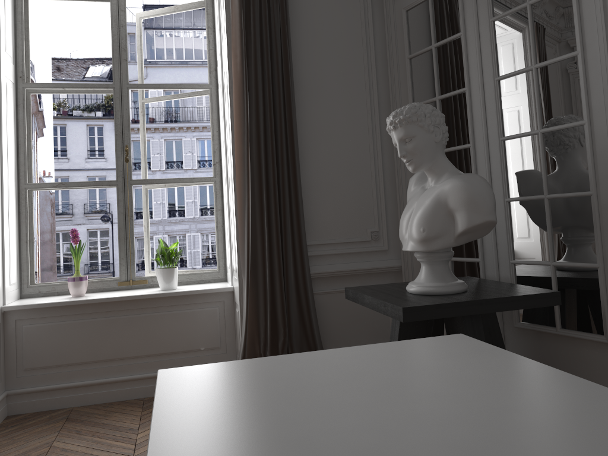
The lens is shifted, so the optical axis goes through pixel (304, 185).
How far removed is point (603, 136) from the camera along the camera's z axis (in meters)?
2.38

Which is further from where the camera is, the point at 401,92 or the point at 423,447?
the point at 401,92

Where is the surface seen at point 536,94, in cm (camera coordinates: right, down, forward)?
(118, -46, 267)

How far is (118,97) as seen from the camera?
3951mm

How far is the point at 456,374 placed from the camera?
121 centimetres

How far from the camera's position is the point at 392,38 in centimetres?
363

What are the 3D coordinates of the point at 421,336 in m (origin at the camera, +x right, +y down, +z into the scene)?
(0.56, 0.71, 2.48)

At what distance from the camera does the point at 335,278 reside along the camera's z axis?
3.56 m

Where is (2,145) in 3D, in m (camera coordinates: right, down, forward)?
(-1.99, -0.26, 3.46)

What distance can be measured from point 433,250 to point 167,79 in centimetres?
538

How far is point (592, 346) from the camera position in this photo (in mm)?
2439

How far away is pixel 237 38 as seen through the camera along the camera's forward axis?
3.42 meters

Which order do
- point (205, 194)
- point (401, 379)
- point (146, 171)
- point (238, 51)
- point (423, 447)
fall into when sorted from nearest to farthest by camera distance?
point (423, 447) → point (401, 379) → point (238, 51) → point (146, 171) → point (205, 194)

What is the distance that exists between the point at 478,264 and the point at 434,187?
32.7 inches

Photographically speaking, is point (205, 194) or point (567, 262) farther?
point (205, 194)

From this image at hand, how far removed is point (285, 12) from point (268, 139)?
2.84 ft

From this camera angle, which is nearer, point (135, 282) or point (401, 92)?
point (401, 92)

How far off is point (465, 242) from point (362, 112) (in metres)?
1.57

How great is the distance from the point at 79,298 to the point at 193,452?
295cm

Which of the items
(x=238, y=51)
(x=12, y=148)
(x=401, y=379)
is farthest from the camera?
(x=12, y=148)

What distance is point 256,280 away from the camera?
3314mm

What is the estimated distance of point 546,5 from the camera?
2.62 metres

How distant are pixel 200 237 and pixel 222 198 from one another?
2.88m
